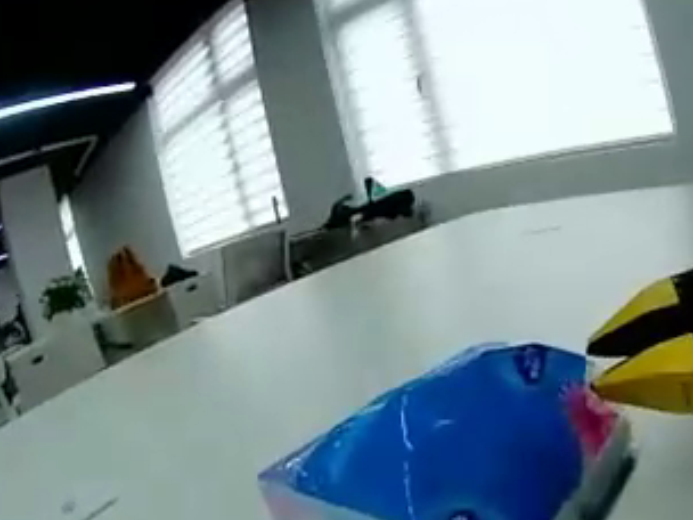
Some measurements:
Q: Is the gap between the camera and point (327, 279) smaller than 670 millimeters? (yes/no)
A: No.
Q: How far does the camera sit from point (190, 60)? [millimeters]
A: 4047 millimeters.
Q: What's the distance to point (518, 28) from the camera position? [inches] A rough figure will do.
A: 82 inches.
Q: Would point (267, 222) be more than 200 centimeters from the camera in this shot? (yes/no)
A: Yes.
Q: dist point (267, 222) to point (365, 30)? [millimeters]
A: 1597 millimeters.
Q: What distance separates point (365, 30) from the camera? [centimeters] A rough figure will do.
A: 273 centimeters.
